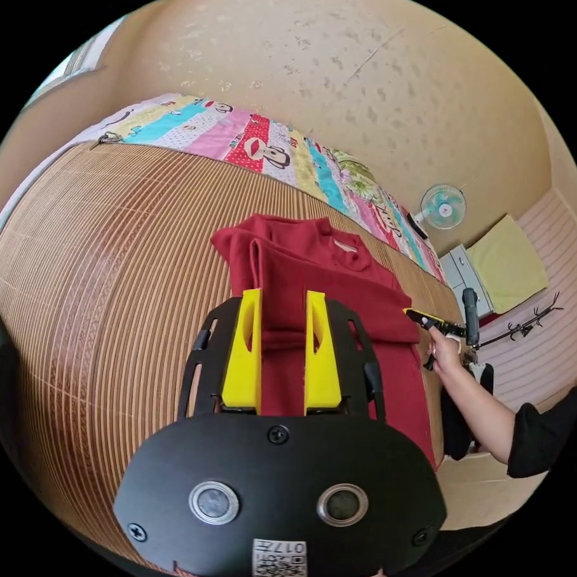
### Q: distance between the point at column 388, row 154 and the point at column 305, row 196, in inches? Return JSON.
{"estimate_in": 46.3}

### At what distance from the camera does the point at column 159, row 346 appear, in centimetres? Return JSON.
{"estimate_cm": 17.8}

